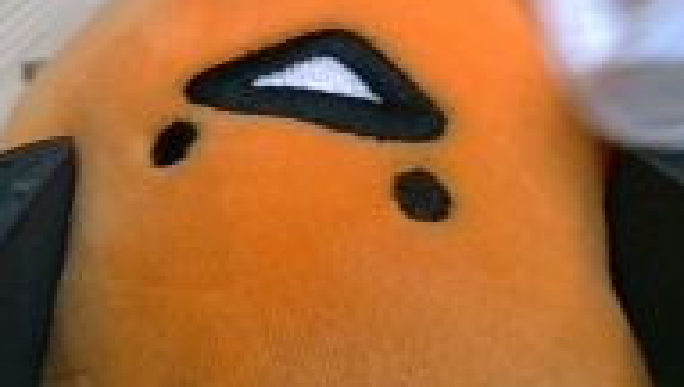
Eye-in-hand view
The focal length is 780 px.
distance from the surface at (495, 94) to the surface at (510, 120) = 0.3 cm.
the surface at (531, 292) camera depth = 7.9 cm.
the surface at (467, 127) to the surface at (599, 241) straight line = 1.9 cm.
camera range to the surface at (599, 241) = 8.7 cm.
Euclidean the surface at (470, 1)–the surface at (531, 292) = 3.3 cm.
